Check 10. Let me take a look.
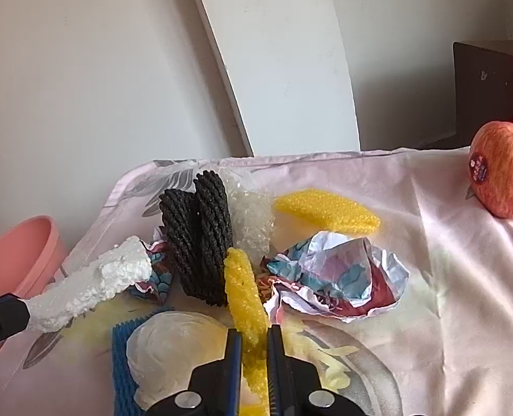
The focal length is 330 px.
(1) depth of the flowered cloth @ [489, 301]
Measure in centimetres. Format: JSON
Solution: {"value_cm": 16.7}
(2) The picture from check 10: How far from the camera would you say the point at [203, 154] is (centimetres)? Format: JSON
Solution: {"value_cm": 81.3}
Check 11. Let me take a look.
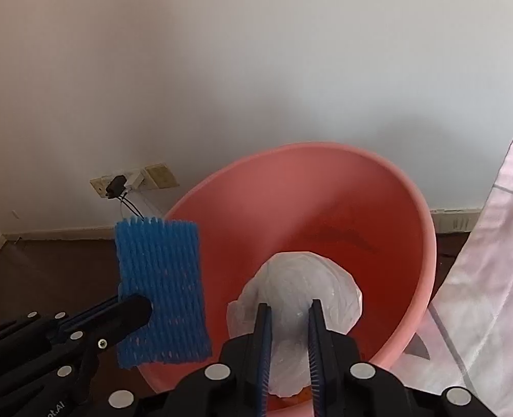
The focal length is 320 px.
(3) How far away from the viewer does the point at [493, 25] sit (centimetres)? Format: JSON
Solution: {"value_cm": 34.1}
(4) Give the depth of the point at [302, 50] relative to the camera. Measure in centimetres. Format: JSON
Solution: {"value_cm": 52.2}
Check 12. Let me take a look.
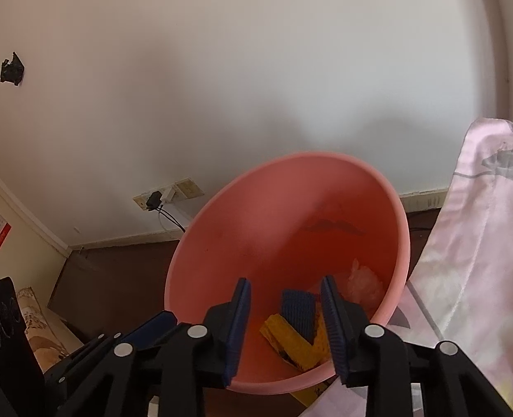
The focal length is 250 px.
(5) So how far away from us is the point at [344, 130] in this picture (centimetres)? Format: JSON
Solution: {"value_cm": 57.3}
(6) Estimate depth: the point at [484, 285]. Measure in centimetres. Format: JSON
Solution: {"value_cm": 11.0}
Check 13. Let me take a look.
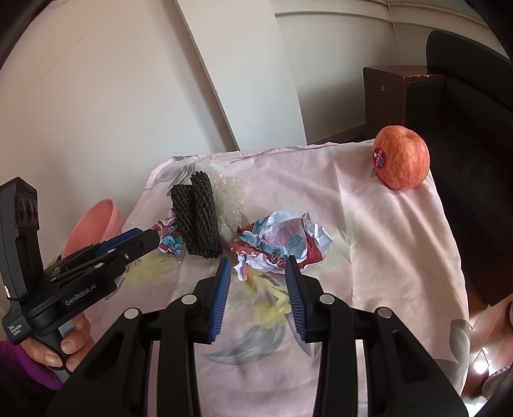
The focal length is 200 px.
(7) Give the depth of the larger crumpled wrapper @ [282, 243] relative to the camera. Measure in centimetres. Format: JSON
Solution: {"value_cm": 19.3}
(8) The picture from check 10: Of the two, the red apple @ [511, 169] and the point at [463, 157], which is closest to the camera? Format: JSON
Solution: {"value": "red apple @ [511, 169]"}
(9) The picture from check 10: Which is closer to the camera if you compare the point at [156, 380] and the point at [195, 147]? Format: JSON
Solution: {"value": "point at [156, 380]"}
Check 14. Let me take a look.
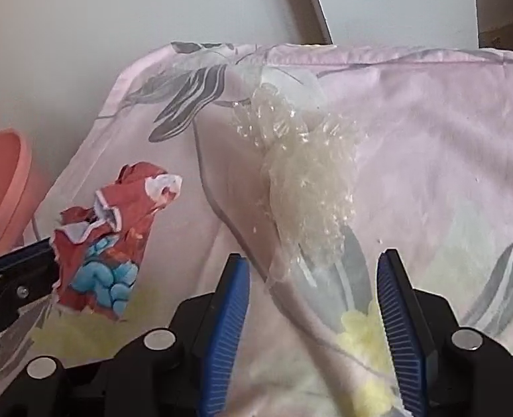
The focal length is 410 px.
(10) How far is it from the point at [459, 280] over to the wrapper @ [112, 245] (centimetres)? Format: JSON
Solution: {"value_cm": 15.3}
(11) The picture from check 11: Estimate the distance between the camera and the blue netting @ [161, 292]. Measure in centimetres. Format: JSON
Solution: {"value_cm": 17.8}
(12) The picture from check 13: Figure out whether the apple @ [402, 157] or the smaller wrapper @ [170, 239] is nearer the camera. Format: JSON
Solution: {"value": "apple"}
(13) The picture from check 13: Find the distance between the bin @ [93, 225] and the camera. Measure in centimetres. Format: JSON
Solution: {"value_cm": 38.7}
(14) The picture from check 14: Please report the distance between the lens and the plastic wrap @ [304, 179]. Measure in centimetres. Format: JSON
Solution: {"value_cm": 17.6}
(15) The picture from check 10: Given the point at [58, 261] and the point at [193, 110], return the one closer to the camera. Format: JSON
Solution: {"value": "point at [58, 261]"}
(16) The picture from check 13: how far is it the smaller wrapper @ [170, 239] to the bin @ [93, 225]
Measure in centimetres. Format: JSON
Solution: {"value_cm": 36.1}
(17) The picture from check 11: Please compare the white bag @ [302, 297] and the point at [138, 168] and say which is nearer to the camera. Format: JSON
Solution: {"value": "white bag @ [302, 297]"}
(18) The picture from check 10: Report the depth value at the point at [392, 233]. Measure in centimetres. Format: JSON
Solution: {"value_cm": 24.2}
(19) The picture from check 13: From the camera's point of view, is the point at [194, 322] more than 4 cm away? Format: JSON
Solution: {"value": true}
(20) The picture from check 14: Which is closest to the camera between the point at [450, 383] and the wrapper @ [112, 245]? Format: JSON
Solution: {"value": "point at [450, 383]"}
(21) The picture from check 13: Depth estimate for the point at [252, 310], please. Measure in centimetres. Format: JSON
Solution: {"value_cm": 17.3}
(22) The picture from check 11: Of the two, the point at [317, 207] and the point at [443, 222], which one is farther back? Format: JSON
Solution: {"value": "point at [443, 222]"}
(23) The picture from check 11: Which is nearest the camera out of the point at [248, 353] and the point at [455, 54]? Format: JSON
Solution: {"value": "point at [248, 353]"}
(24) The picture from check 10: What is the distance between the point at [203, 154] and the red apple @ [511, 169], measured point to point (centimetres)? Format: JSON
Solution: {"value_cm": 70.9}
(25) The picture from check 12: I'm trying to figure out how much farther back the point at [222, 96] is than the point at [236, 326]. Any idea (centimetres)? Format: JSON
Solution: {"value_cm": 51.0}
